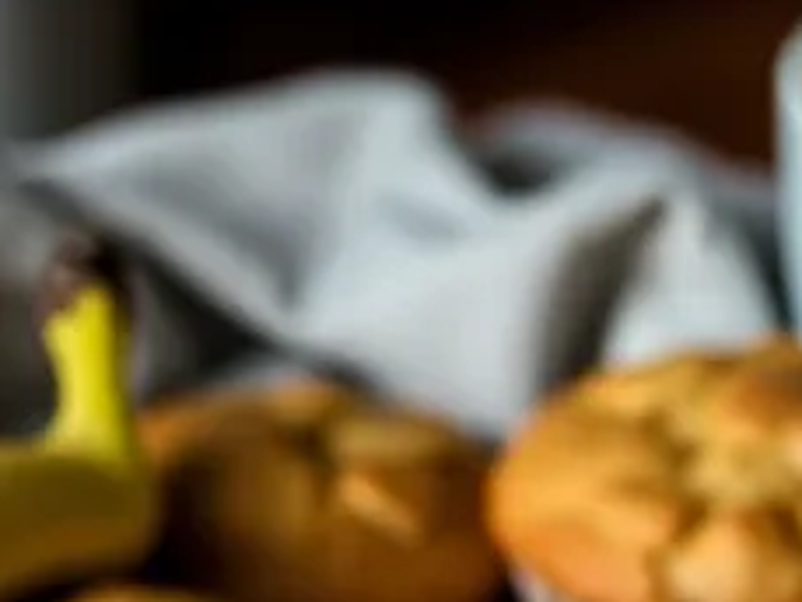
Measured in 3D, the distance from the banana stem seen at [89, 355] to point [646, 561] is 7 cm.
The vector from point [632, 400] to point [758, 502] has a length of 3 cm.
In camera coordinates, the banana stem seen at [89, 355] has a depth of 44 cm.
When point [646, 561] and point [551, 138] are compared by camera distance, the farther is point [551, 138].
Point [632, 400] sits 46 cm from the camera.
